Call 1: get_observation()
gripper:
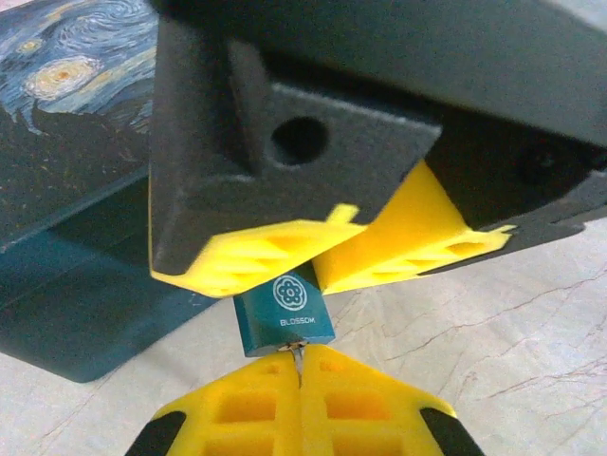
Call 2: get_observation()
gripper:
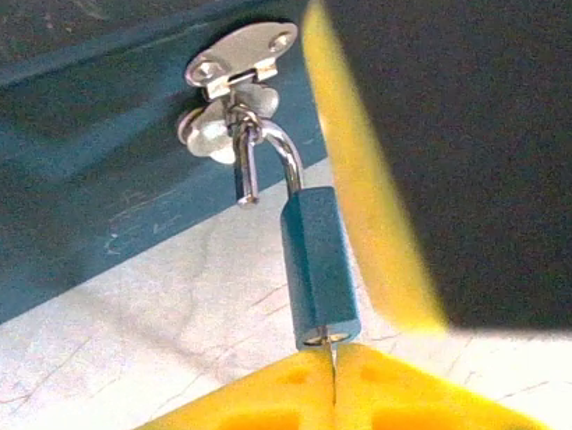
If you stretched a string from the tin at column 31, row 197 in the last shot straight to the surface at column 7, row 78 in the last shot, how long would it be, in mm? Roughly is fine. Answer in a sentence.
Measured point to point, the tin at column 31, row 197 in the last shot and the surface at column 7, row 78 in the last shot are 28 mm apart.
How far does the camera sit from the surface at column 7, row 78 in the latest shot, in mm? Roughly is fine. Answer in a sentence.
The z-distance from the camera to the surface at column 7, row 78 in the latest shot is 71 mm.
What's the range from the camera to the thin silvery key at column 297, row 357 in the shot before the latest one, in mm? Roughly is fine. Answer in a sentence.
The thin silvery key at column 297, row 357 in the shot before the latest one is at a depth of 85 mm.
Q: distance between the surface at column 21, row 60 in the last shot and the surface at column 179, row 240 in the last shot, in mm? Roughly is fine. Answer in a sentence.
distance from the surface at column 21, row 60 in the last shot to the surface at column 179, row 240 in the last shot is roughly 81 mm
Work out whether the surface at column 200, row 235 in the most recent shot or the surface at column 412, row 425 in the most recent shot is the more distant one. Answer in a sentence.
Of the surface at column 200, row 235 in the most recent shot and the surface at column 412, row 425 in the most recent shot, the camera is farther from the surface at column 200, row 235 in the most recent shot.
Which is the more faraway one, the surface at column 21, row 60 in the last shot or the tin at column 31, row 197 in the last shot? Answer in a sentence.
Between the surface at column 21, row 60 in the last shot and the tin at column 31, row 197 in the last shot, the object deeper in the scene is the tin at column 31, row 197 in the last shot.
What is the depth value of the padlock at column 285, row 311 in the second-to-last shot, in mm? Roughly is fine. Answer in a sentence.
As far as I can tell, the padlock at column 285, row 311 in the second-to-last shot is 93 mm from the camera.
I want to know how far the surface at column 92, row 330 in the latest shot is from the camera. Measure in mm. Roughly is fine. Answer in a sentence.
In camera coordinates, the surface at column 92, row 330 in the latest shot has a depth of 136 mm.
